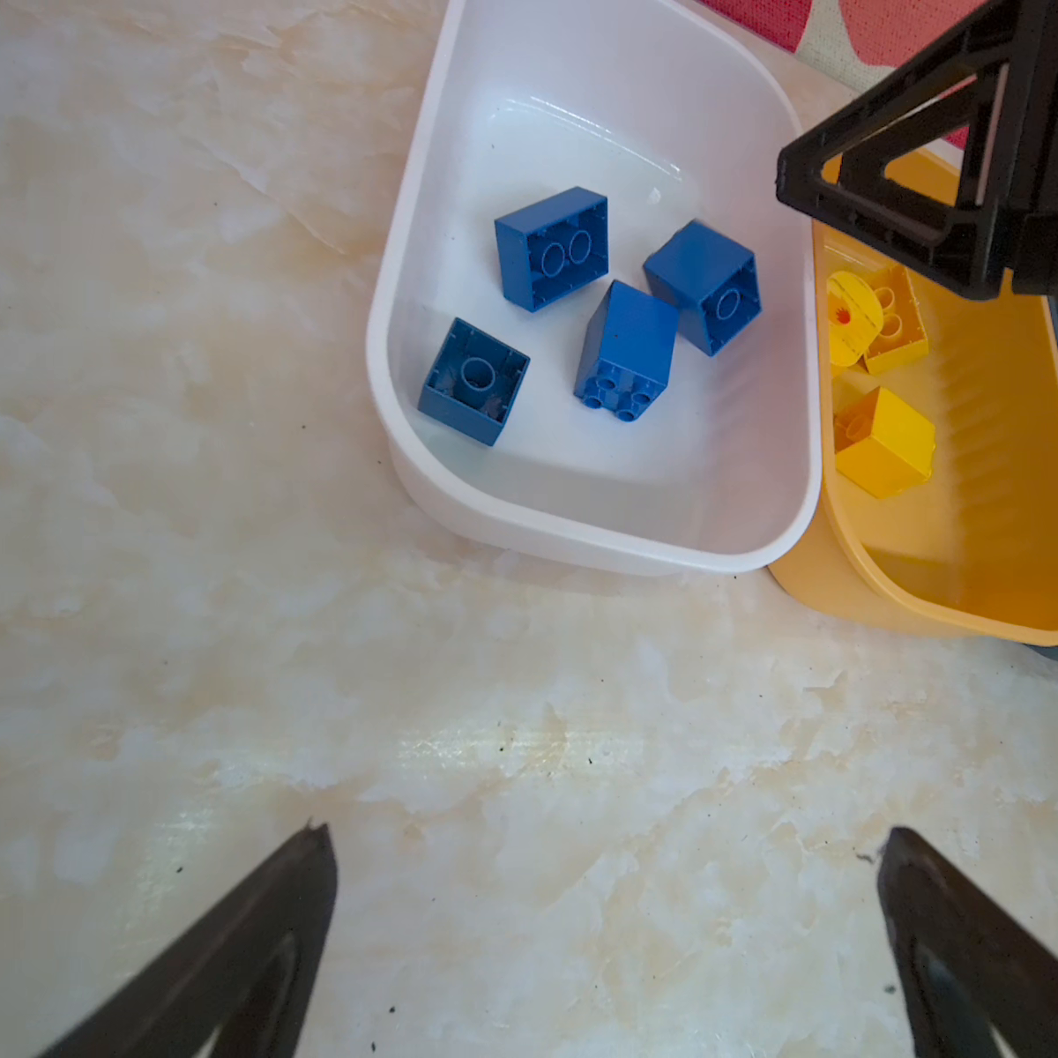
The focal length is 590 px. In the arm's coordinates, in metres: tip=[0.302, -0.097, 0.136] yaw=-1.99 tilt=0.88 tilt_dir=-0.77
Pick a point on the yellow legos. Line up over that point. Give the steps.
Yellow legos: pixel (885, 439)
Where the gripper would land: (461, 799)
Offset right in the image ≈ 0.187 m
Offset up in the image ≈ 0.146 m
Image right, in the arm's axes = (cos(yaw), sin(yaw)) = (cos(-1.99), sin(-1.99)) = (-0.407, -0.913)
Image up, in the arm's axes = (-sin(yaw), cos(yaw)) = (0.913, -0.407)
Move = offset right × image right + offset up × image up = 0.187 × (-0.407, -0.913) + 0.146 × (0.913, -0.407) = (0.057, -0.230) m
Goal = tip + move = (0.302, -0.097) + (0.057, -0.230) = (0.359, -0.327) m
Distance to move = √(0.057² + (-0.230)²) = 0.237 m
Lined up before moving (within 0.02 m)? 0.237 ≥ 0.02, so no
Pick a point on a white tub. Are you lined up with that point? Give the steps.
White tub: pixel (403, 274)
Where the gripper would land: (461, 799)
Offset right in the image ≈ -0.040 m
Offset up in the image ≈ 0.146 m
Image right, in the arm's axes = (cos(yaw), sin(yaw)) = (cos(-1.99), sin(-1.99)) = (-0.407, -0.913)
Image up, in the arm's axes = (-sin(yaw), cos(yaw)) = (0.913, -0.407)
Move = offset right × image right + offset up × image up = -0.040 × (-0.407, -0.913) + 0.146 × (0.913, -0.407) = (0.150, -0.023) m
Goal = tip + move = (0.302, -0.097) + (0.150, -0.023) = (0.452, -0.120) m
Distance to move = √(0.150² + (-0.023)²) = 0.152 m
Lined up (within 0.02 m)? 0.152 ≥ 0.02, so no
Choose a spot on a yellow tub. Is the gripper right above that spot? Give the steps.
Yellow tub: pixel (963, 587)
Where the gripper would land: (461, 799)
Offset right in the image ≈ 0.262 m
Offset up in the image ≈ 0.090 m
Image right, in the arm's axes = (cos(yaw), sin(yaw)) = (cos(-1.99), sin(-1.99)) = (-0.407, -0.913)
Image up, in the arm's axes = (-sin(yaw), cos(yaw)) = (0.913, -0.407)
Move = offset right × image right + offset up × image up = 0.262 × (-0.407, -0.913) + 0.090 × (0.913, -0.407) = (-0.024, -0.276) m
Goal = tip + move = (0.302, -0.097) + (-0.024, -0.276) = (0.278, -0.373) m
Distance to move = √((-0.024)² + (-0.276)²) = 0.277 m
Lined up (within 0.02 m)? 0.277 ≥ 0.02, so no
